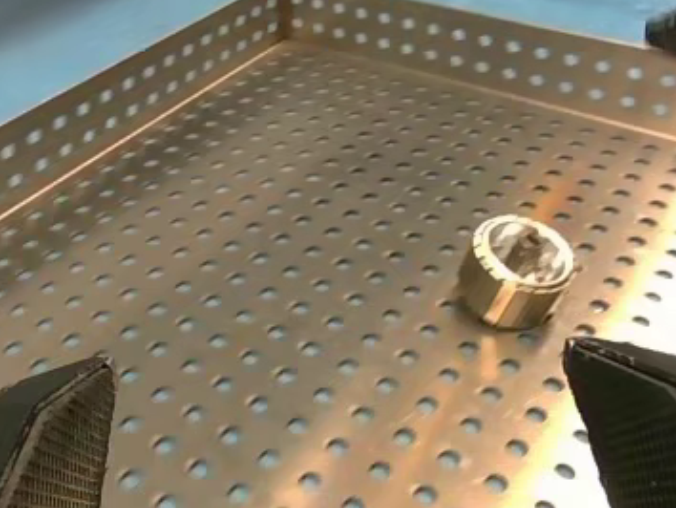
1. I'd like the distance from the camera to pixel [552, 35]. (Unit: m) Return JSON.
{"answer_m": 0.387}
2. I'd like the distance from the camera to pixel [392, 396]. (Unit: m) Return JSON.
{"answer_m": 0.249}
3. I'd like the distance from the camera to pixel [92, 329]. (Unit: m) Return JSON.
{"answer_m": 0.271}
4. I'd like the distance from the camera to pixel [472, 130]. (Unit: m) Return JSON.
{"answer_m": 0.384}
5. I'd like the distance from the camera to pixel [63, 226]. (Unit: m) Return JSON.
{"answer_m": 0.321}
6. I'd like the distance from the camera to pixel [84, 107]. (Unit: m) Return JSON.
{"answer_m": 0.351}
